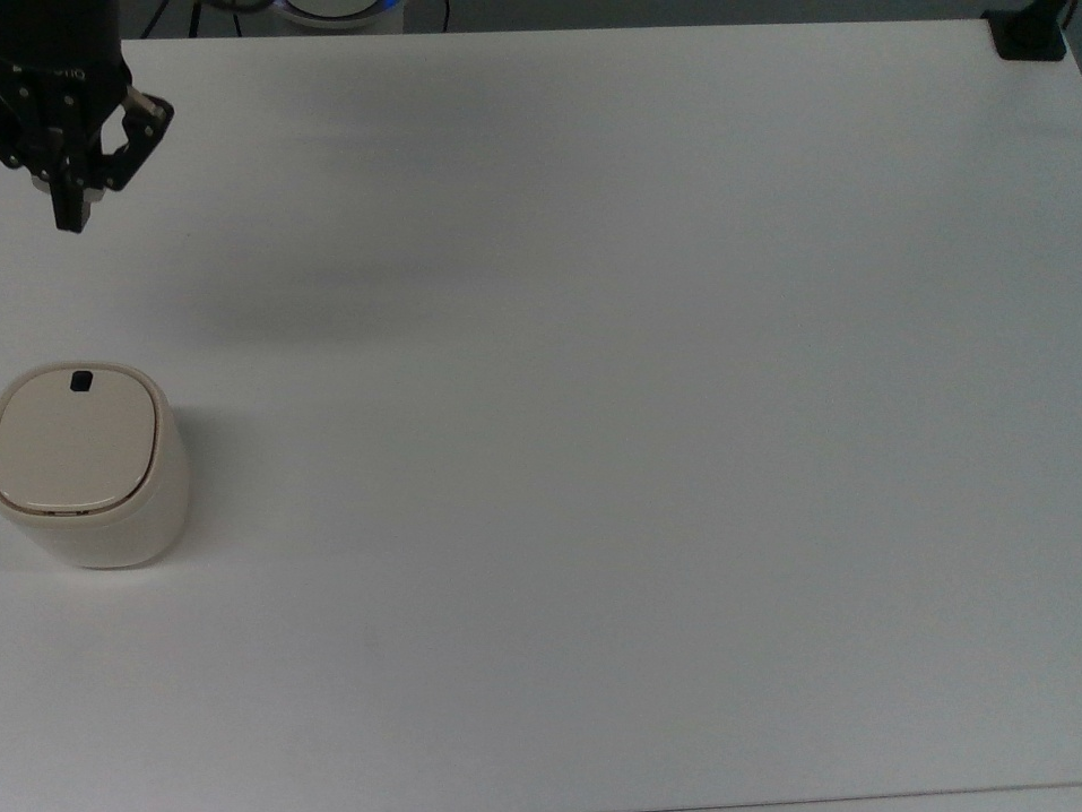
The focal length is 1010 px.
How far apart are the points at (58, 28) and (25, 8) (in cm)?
1.8
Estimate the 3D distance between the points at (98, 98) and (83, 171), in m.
0.053
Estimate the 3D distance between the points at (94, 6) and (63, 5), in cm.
1.7
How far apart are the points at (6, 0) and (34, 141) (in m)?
0.099
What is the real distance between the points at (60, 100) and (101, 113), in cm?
2.3
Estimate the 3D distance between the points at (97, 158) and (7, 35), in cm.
10.4
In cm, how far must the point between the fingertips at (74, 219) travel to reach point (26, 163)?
4.9
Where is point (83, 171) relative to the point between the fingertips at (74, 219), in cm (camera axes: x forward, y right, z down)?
-4.4, 2.0, -2.1
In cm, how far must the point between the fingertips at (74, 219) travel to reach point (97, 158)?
5.5
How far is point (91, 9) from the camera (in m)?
0.518
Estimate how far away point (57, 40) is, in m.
0.518
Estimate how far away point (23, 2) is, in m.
0.501
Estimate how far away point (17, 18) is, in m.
0.508
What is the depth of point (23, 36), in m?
0.515
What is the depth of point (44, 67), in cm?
52.7
